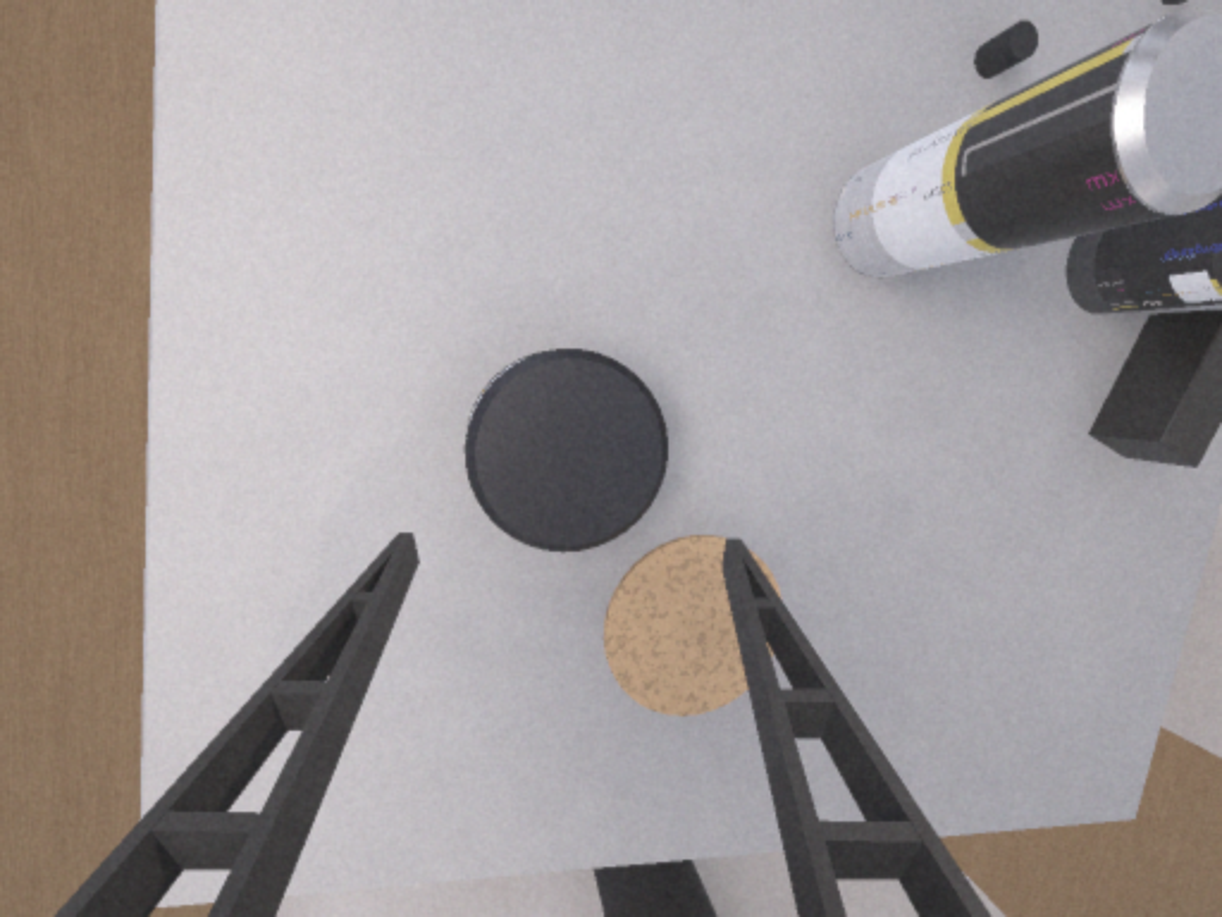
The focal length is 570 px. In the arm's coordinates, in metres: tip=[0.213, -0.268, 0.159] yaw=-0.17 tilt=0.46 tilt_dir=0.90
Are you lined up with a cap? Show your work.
Cap: pixel (1006, 48)
Spot straight below the gripper: (539, 491)
Error right in the image: about 0.221 m
Error up in the image: about 0.200 m
Image right, in the arm's axes = (cos(yaw), sin(yaw)) = (cos(-0.17), sin(-0.17)) = (0.986, -0.169)
Image up, in the arm's axes = (-sin(yaw), cos(yaw)) = (0.169, 0.986)
Move = error right * image right + error up * image up = 0.221 * (0.986, -0.169) + 0.200 * (0.169, 0.986) = (0.252, 0.160) m
Target = tip + move = (0.213, -0.268) + (0.252, 0.160) = (0.465, -0.108) m
Distance to move = sqrt(0.252^2 + 0.160^2) = 0.299 m
Lined up (within 0.02 m)? 0.299 >= 0.02, so no
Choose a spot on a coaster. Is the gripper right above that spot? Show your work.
Coaster: pixel (676, 629)
Spot straight below the gripper: (539, 491)
Error right in the image: about 0.073 m
Error up in the image: about -0.081 m
Image right, in the arm's axes = (cos(yaw), sin(yaw)) = (cos(-0.17), sin(-0.17)) = (0.986, -0.169)
Image up, in the arm's axes = (-sin(yaw), cos(yaw)) = (0.169, 0.986)
Move = error right * image right + error up * image up = 0.073 * (0.986, -0.169) + (-0.081) * (0.169, 0.986) = (0.058, -0.092) m
Target = tip + move = (0.213, -0.268) + (0.058, -0.092) = (0.271, -0.360) m
Distance to move = sqrt(0.058^2 + (-0.092)^2) = 0.109 m
Lined up (within 0.02 m)? 0.109 >= 0.02, so no
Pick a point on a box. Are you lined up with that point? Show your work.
Box: pixel (1168, 390)
Spot straight below the gripper: (539, 491)
Error right in the image: about 0.341 m
Error up in the image: about 0.042 m
Image right, in the arm's axes = (cos(yaw), sin(yaw)) = (cos(-0.17), sin(-0.17)) = (0.986, -0.169)
Image up, in the arm's axes = (-sin(yaw), cos(yaw)) = (0.169, 0.986)
Move = error right * image right + error up * image up = 0.341 * (0.986, -0.169) + 0.042 * (0.169, 0.986) = (0.343, -0.016) m
Target = tip + move = (0.213, -0.268) + (0.343, -0.016) = (0.556, -0.284) m
Distance to move = sqrt(0.343^2 + (-0.016)^2) = 0.343 m
Lined up (within 0.02 m)? 0.343 >= 0.02, so no
